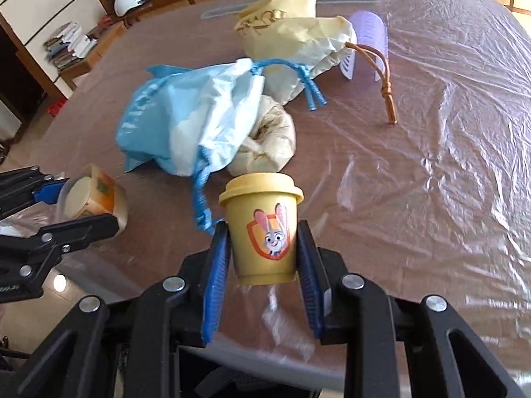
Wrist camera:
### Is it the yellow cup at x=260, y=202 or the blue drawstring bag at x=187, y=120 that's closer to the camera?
The yellow cup

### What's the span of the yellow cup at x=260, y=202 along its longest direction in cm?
About 4 cm

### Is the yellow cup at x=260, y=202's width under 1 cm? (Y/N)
N

